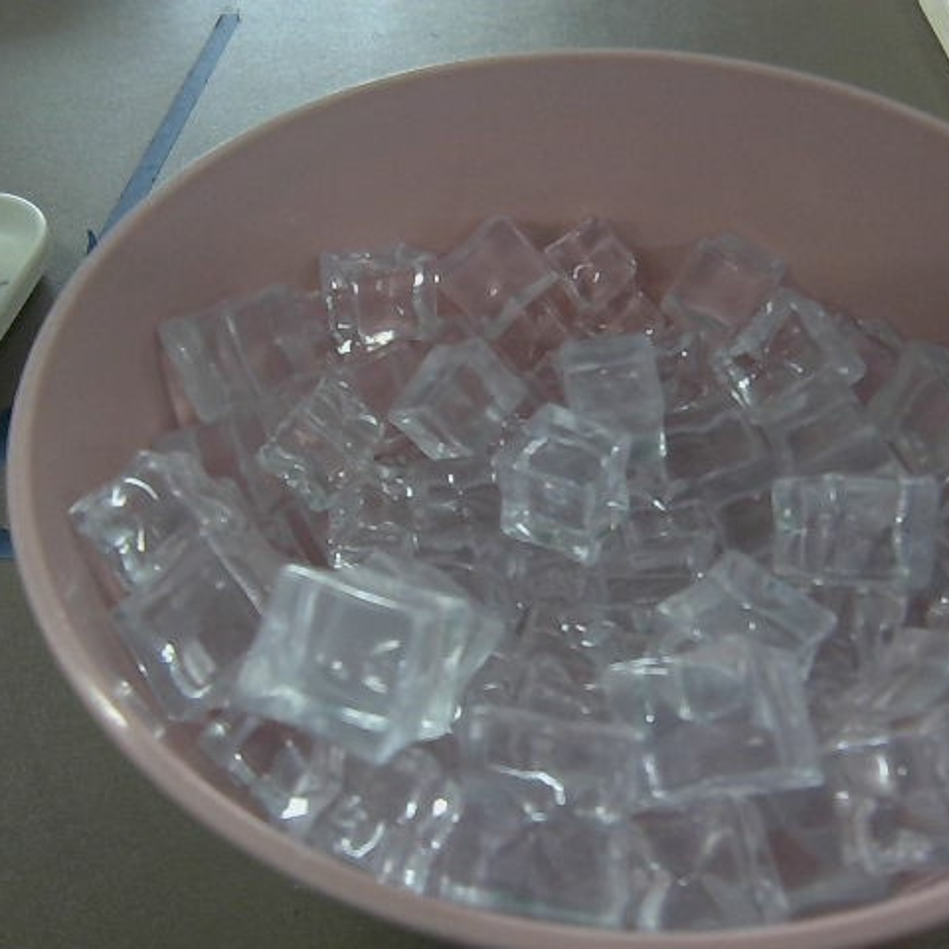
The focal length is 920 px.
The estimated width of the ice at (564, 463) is 2.9 cm.
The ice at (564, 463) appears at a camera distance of 19.2 cm.
